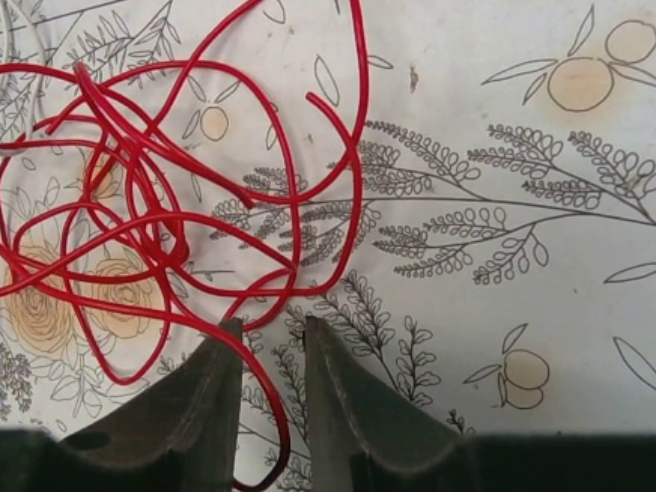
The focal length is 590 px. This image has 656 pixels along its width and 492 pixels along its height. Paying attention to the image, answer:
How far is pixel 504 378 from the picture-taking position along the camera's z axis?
0.133m

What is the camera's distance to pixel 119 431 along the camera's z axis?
0.076m

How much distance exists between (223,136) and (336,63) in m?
0.037

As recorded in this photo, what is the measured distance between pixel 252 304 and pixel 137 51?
0.264 ft

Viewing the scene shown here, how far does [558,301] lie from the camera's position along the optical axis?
127mm

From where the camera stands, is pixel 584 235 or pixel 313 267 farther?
pixel 313 267

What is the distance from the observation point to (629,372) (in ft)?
0.402

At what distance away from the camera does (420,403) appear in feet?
0.469

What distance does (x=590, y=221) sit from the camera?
122mm

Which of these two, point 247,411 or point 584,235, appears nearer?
point 584,235

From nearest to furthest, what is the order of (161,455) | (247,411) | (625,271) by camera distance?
1. (161,455)
2. (625,271)
3. (247,411)

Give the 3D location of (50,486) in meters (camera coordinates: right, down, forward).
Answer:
(-0.018, 0.016, 0.038)

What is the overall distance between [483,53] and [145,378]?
0.134 metres

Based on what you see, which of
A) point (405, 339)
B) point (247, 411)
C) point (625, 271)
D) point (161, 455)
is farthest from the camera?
point (247, 411)

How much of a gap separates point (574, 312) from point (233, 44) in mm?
104

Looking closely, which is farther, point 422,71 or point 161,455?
point 422,71

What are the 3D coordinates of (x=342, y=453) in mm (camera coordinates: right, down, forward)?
(2, 28, 79)

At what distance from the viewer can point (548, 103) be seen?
12.3cm

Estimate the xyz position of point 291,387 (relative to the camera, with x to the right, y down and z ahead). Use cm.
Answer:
(-1.0, 3.8, 15.8)

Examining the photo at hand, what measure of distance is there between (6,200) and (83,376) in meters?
0.069

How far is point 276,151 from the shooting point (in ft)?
0.499

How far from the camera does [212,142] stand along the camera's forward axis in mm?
160

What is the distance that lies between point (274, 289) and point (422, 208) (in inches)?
1.74
